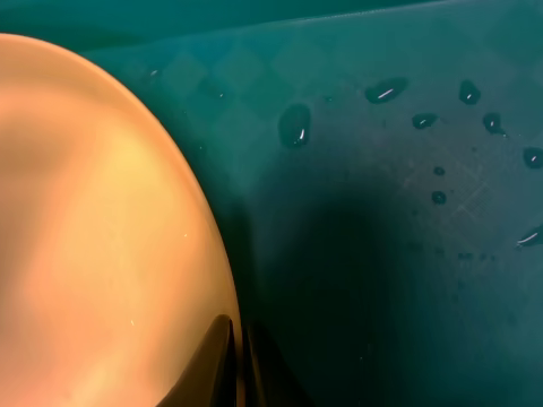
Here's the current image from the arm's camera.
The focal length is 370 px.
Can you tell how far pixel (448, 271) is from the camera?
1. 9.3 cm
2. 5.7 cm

1

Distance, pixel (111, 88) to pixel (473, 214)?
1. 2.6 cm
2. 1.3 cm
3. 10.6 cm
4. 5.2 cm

3

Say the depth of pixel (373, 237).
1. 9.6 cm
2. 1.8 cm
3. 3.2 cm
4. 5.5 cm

1

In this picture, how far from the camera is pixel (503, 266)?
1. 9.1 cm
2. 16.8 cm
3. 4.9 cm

1

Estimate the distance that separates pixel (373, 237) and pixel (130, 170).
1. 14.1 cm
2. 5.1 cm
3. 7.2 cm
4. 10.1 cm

3

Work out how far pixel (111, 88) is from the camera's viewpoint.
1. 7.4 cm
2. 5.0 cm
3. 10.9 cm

3

